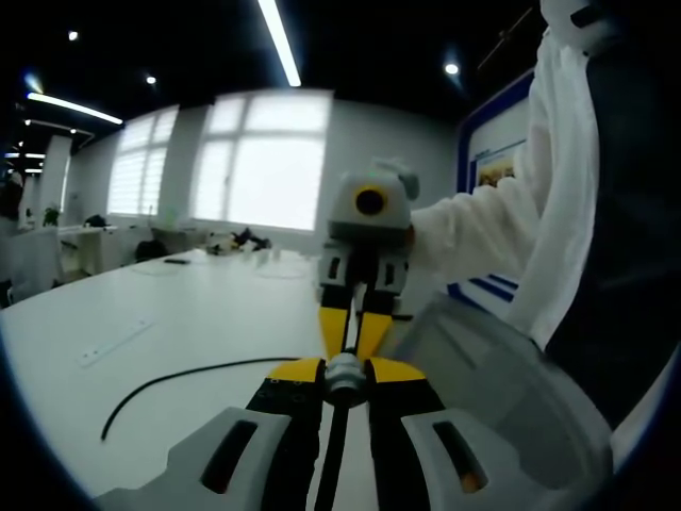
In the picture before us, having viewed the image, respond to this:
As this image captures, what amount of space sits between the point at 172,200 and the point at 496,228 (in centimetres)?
336.9

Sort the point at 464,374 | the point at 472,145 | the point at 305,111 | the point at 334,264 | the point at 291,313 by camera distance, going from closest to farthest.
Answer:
the point at 334,264, the point at 464,374, the point at 291,313, the point at 472,145, the point at 305,111

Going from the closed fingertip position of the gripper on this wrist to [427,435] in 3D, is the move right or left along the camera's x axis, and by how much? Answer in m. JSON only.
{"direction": "right", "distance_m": 0.021}

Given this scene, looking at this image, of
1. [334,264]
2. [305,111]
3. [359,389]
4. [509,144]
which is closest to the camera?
[359,389]

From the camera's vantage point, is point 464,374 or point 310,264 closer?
point 464,374

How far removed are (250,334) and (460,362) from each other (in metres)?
0.495

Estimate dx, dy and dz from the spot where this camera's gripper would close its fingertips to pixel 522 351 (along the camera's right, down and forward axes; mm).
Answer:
(203, 50, 66)

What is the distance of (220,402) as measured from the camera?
0.921 feet

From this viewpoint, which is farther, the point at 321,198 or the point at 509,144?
the point at 321,198

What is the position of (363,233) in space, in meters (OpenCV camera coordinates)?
(0.018, -0.022, 0.205)

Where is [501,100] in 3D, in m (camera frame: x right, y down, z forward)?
(1.438, -1.436, 1.290)

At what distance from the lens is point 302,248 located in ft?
8.208

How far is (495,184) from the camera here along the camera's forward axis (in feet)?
5.291

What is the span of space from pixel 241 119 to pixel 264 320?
2.721 metres

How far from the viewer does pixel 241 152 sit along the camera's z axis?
7.559 feet

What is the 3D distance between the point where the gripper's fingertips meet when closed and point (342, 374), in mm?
23

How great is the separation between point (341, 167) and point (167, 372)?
2.406 metres

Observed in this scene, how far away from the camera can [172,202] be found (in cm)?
235.3

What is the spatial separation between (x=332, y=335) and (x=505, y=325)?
23.5cm

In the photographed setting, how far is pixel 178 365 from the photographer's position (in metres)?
0.329

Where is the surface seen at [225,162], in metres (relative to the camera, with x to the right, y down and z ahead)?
(-1.460, -1.173, 2.314)

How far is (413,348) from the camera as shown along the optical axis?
353 millimetres

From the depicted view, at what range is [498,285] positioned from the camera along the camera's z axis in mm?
1502

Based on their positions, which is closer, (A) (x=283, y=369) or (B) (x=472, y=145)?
(A) (x=283, y=369)

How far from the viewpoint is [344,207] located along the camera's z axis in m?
0.193

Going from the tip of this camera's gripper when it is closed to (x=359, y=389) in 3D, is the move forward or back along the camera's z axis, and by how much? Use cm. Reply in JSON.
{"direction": "back", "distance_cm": 2.6}

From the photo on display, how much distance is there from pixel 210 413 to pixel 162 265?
105.9cm
